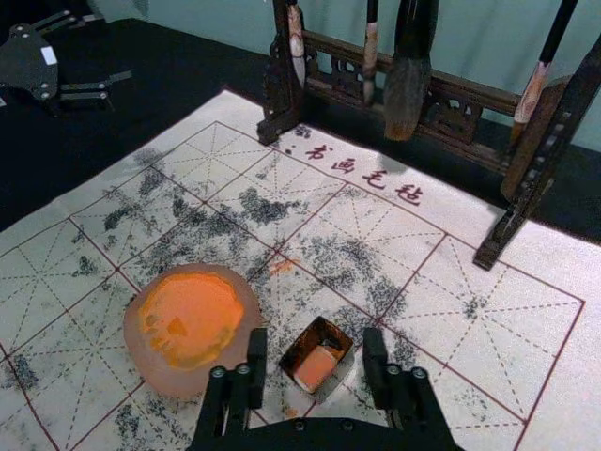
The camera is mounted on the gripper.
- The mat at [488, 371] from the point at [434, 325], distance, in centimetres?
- About 4.1 cm apart.
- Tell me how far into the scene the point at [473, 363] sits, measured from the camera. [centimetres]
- 23.2 cm from the camera.
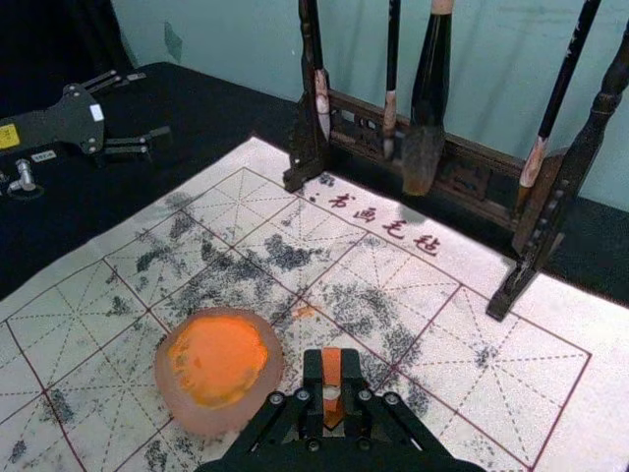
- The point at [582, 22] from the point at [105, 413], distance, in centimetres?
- About 38.7 cm apart.
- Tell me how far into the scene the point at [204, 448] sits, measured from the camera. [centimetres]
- 26.3 cm from the camera.
